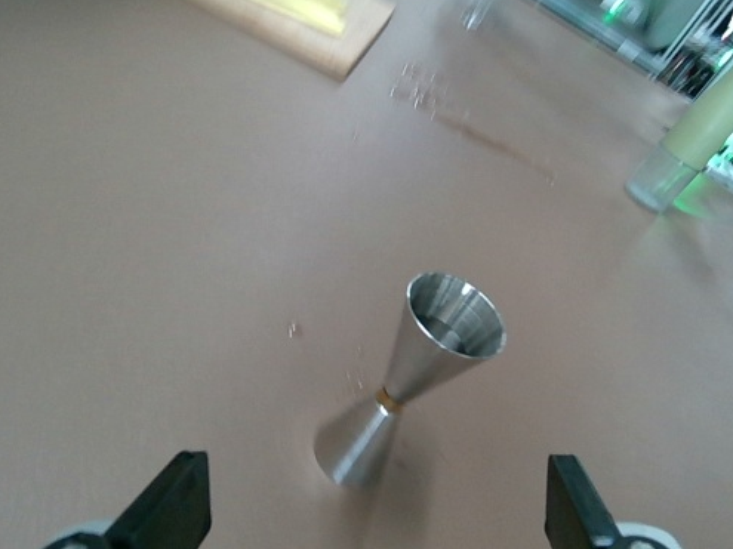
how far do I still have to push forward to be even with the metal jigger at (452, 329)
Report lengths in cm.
Roughly 10.5 centimetres.

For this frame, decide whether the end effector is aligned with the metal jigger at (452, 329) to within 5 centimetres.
yes

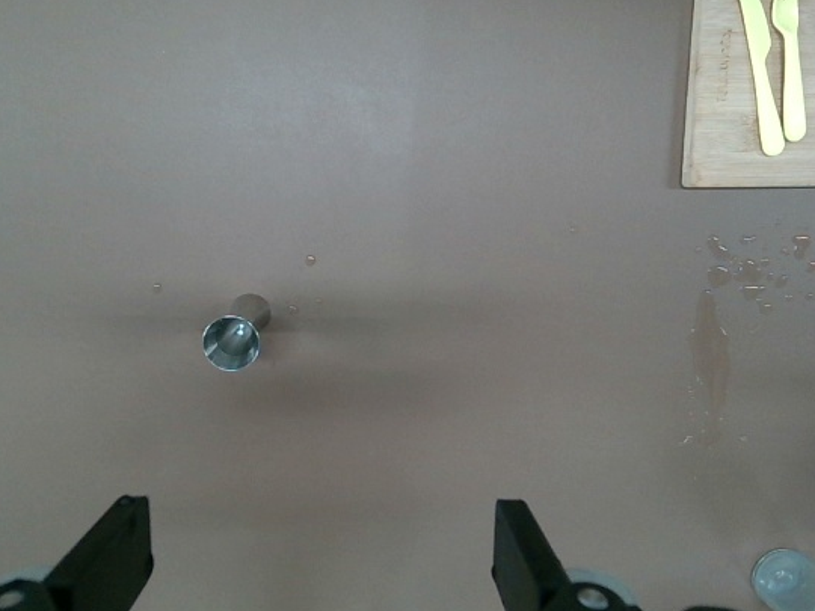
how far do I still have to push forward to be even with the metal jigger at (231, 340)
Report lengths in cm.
Roughly 35.5 centimetres.

